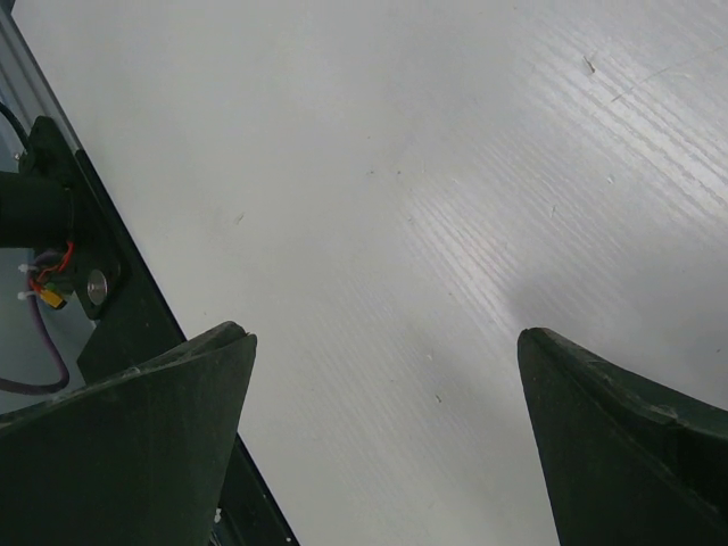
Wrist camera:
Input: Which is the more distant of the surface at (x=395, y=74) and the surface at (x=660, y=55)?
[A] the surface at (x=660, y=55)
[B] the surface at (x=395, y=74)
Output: B
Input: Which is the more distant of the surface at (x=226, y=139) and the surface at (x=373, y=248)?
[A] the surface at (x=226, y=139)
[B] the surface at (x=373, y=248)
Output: A
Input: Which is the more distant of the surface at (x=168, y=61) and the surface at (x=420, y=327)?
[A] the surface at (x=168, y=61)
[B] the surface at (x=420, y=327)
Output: A
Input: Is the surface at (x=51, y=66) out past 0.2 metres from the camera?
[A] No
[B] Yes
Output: B
